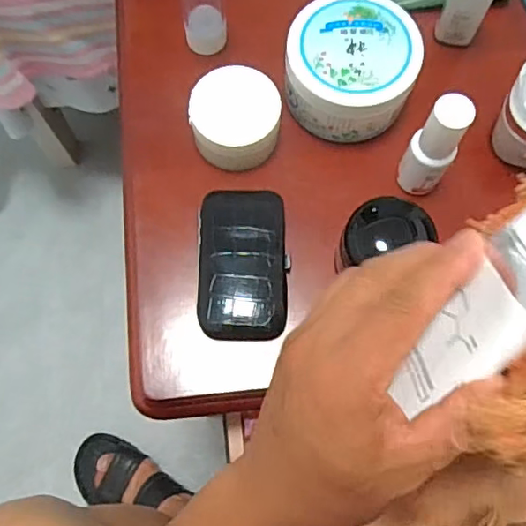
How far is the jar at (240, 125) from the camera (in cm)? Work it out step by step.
Edges: (234, 65), (234, 172)
Real size ≈ 7.8 cm
Size in pixels = 172 − 65 = 107 px
Focal length ≈ 570 px
Distance from the camera = focal length × real size ÷ size in pixels = 570 × 7.8 ÷ 107 = 41.6 cm
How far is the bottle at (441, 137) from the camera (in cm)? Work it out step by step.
Edges: (461, 93), (409, 194)
Real size ≈ 7.7 cm
Size in pixels = √((461 − 409)² + (194 − 93)²) = 114 px
Distance from the camera = focal length × real size ÷ size in pixels = 570 × 7.7 ÷ 114 = 38.5 cm
